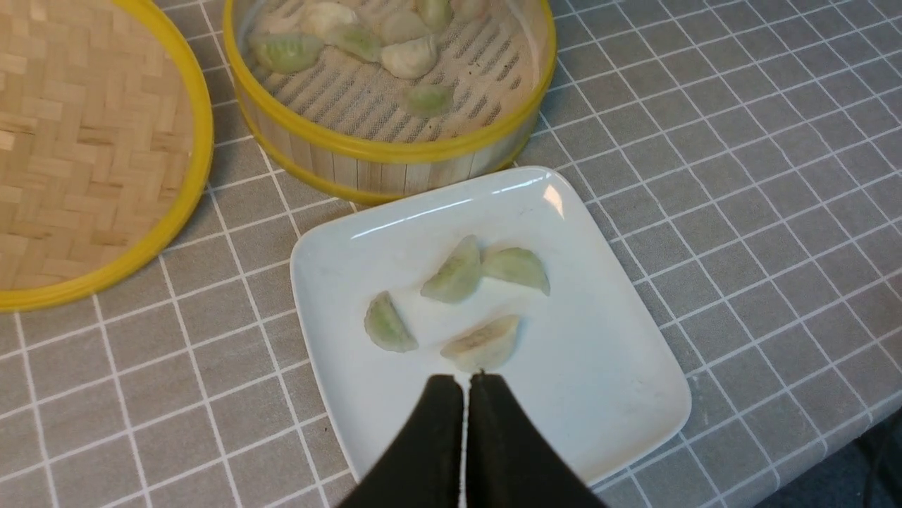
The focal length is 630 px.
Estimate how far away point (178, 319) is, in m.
0.438
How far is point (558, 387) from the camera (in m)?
0.446
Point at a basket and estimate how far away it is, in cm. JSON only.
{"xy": [374, 154], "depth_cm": 44.1}
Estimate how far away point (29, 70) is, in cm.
47.0
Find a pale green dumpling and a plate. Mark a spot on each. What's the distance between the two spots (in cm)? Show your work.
Pale green dumpling: pixel (511, 265), depth ~ 46.5 cm
Plate: pixel (593, 375), depth ~ 45.4 cm
Gap across the image ~ 9.6 cm
Depth gap = 46.5 - 45.4 = 1.1 cm
Total distance = sqrt(gap across the image**2 + depth gap**2) = sqrt(9.6**2 + 1.1**2) = 9.7 cm
